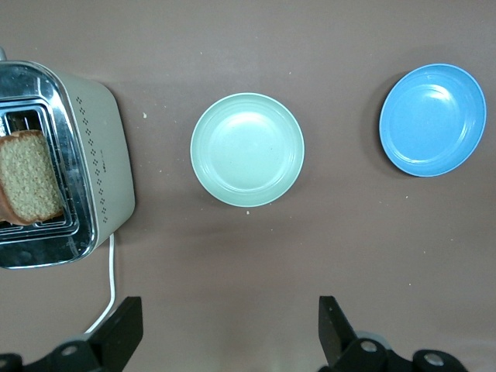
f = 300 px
### Moving the bread slice toward the toaster: up or down, as seen in the picture?
A. up
B. down
A. up

### Which lateral side of the fingertips, as seen in the photo, is the bread slice on?
A. right
B. left
B. left

### Left or right: which lateral move takes the gripper away from the toaster?
A. right
B. left
A. right

### Tell me whether the toaster has to head closer to the camera or farther from the camera to reach the mint-green plate at (246, 139).
A. farther
B. closer
A. farther

### Pretend the robot grabs the mint-green plate at (246, 139) and brings it to the bread slice. Does the gripper carry it left or right in the frame?
A. left
B. right
A. left

### does moving the mint-green plate at (246, 139) to the bread slice mean bringing it closer to the camera or farther from the camera?
A. farther
B. closer
B. closer

